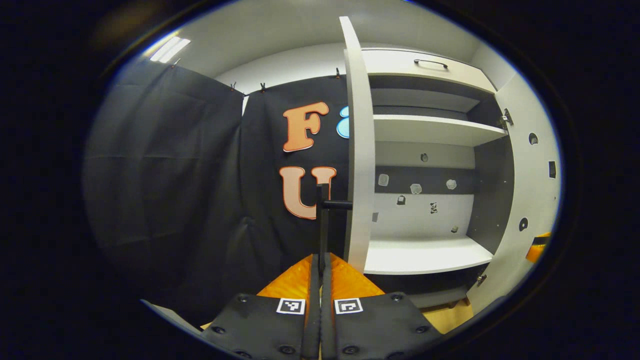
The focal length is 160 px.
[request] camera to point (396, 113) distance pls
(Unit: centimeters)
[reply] Around 54.0 cm.
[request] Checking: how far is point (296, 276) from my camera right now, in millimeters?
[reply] Point (296, 276) sits about 88 mm away.
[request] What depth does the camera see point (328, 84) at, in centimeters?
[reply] Estimated at 69.1 cm.
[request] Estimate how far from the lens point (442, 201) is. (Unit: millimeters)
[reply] Its depth is about 504 mm.
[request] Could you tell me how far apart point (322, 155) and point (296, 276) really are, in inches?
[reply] Close to 26.8 in.
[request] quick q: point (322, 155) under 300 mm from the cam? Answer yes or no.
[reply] No
